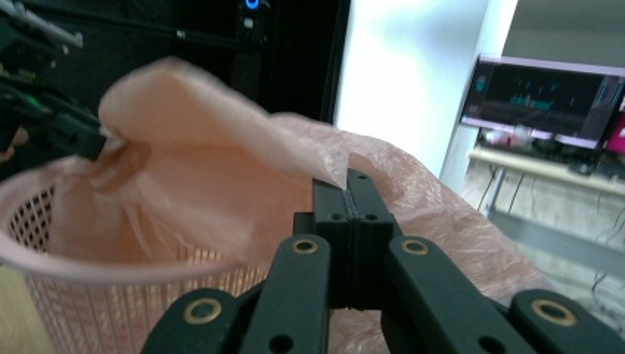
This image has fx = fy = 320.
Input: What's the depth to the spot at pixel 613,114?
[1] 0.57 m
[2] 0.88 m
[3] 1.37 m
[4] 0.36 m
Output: [3] 1.37 m
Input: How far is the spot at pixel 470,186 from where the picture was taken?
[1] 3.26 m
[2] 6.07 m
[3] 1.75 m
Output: [1] 3.26 m
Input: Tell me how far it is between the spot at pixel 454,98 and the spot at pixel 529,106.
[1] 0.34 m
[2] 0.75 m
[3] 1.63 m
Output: [1] 0.34 m
